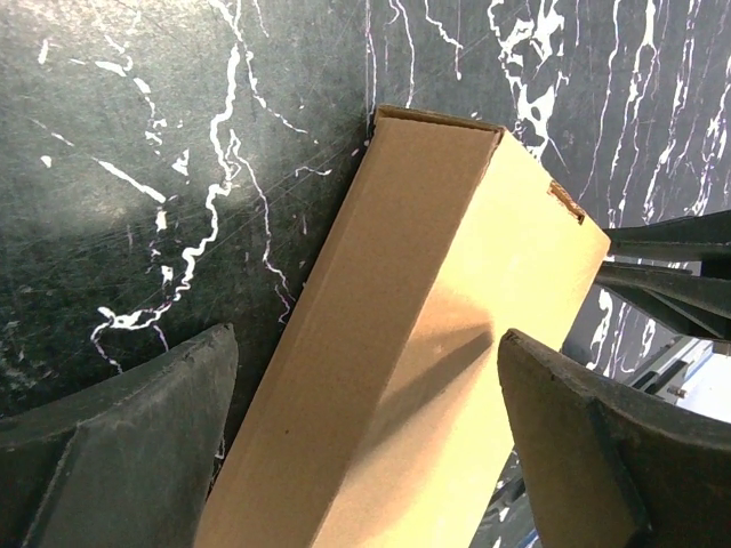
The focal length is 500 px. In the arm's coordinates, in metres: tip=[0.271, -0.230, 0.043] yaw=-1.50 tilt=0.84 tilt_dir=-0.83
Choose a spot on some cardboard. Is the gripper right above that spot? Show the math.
Cardboard: at (464, 251)
Where the gripper would land: (364, 337)
Gap right in the image ≈ 0.012 m
Gap up in the image ≈ 0.031 m
Image right, in the arm's axes = (cos(yaw), sin(yaw)) = (cos(-1.50), sin(-1.50)) = (0.071, -0.997)
Image up, in the arm's axes = (-sin(yaw), cos(yaw)) = (0.997, 0.071)
Move = gap right × image right + gap up × image up = 0.012 × (0.071, -0.997) + 0.031 × (0.997, 0.071) = (0.032, -0.010) m
Goal = tip + move = (0.271, -0.230) + (0.032, -0.010) = (0.303, -0.240) m
Length of the move = √(0.032² + (-0.010)²) = 0.034 m
Lined up (within 0.02 m)? 0.034 ≥ 0.02, so no
